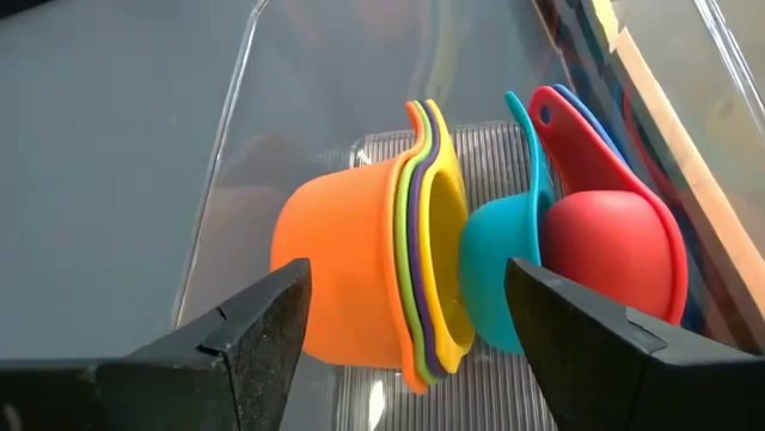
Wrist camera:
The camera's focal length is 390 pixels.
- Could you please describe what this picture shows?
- A gripper is positioned over a clear plastic container holding colourful measuring cups, some of them stacked inside one another.
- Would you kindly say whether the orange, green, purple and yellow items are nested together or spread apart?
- Nested together
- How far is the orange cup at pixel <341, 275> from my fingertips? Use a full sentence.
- The distance from the fingertips to the orange cup at pixel <341, 275> is 0.025 m.
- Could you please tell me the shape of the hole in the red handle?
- The hole in the red handle is a small oval.
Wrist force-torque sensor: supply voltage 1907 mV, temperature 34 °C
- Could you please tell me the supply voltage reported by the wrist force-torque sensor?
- 1907 mV
